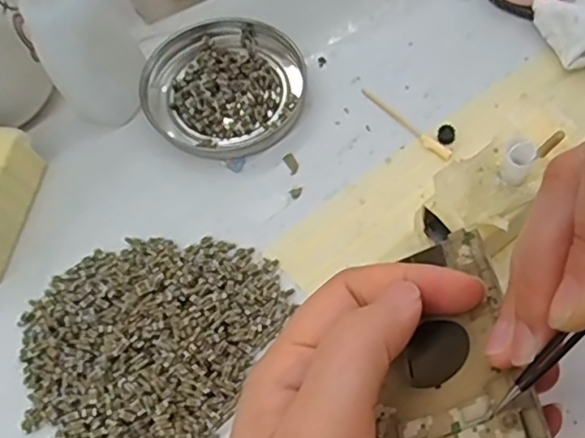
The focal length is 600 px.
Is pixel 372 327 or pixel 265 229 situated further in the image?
pixel 265 229

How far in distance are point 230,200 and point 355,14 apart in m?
0.129

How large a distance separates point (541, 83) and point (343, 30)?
4.32 inches

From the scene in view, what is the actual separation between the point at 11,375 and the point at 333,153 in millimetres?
169

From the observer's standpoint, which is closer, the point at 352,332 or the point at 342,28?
the point at 352,332

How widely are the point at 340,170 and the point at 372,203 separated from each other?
24 mm

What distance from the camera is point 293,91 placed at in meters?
0.318

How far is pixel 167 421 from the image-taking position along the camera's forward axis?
0.244 metres

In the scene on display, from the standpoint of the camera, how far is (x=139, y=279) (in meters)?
0.279

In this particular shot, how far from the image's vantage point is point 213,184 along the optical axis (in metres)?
0.301

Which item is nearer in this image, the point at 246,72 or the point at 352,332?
the point at 352,332

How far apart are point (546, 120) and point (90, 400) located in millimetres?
224

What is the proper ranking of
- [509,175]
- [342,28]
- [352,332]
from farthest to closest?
[342,28] > [509,175] > [352,332]

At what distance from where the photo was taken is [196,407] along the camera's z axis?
24.6 centimetres

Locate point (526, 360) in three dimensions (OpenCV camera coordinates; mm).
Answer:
(58, 35, 139)

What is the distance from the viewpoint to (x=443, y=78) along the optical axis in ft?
1.024

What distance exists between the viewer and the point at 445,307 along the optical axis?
0.572ft

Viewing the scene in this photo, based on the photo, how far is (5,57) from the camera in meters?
0.303

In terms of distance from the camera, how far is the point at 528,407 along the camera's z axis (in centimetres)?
14.3

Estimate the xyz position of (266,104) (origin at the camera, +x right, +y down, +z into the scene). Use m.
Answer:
(-0.011, -0.057, 0.317)

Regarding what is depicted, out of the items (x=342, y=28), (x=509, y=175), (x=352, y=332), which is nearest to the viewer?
(x=352, y=332)

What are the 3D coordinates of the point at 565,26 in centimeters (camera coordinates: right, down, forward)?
(14.1, -10.0, 29.9)

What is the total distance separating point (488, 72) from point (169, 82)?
0.164 meters
